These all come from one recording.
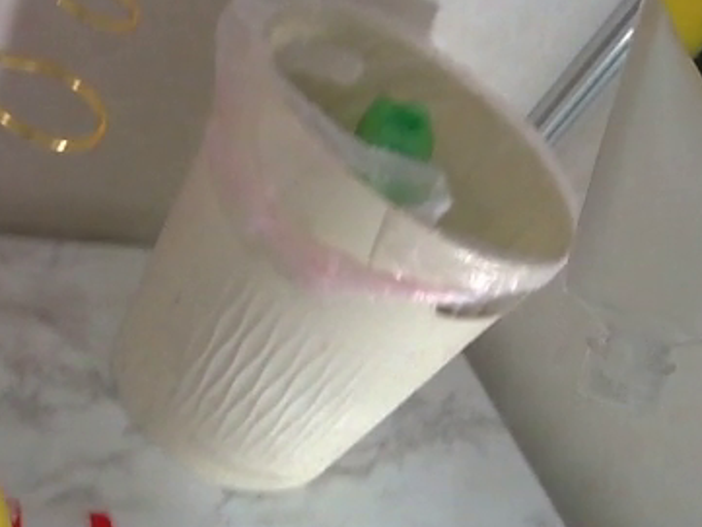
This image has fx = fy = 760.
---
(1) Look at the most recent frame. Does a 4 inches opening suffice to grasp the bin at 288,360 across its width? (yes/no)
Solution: No
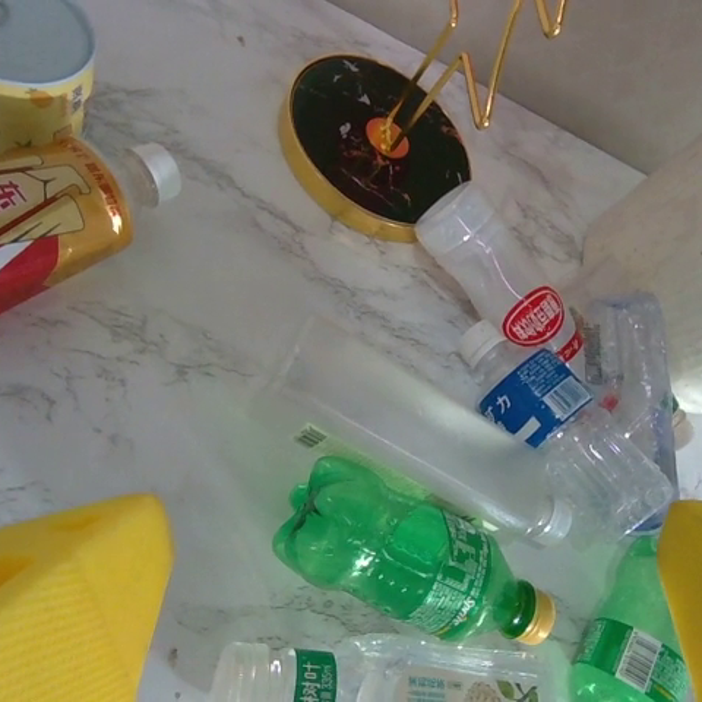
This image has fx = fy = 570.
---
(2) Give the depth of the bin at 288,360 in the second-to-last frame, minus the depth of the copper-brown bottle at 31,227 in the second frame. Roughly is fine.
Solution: 10 inches
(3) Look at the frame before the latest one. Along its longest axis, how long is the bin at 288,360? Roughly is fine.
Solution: ~17 inches
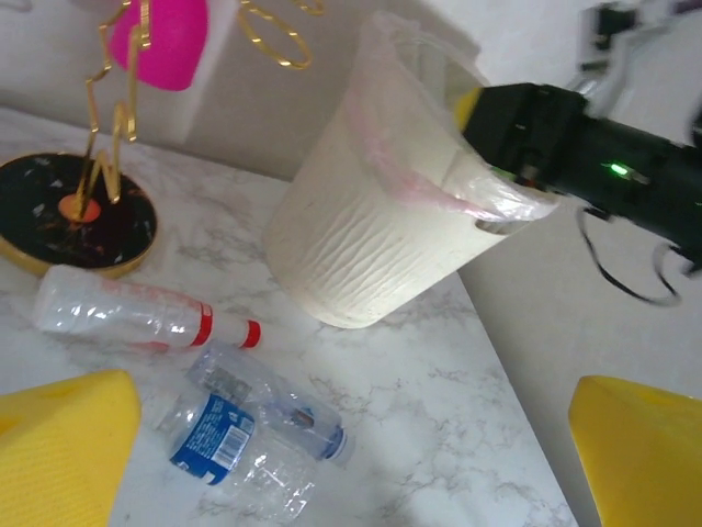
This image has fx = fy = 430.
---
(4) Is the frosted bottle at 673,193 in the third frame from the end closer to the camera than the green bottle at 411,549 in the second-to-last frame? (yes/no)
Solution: Yes
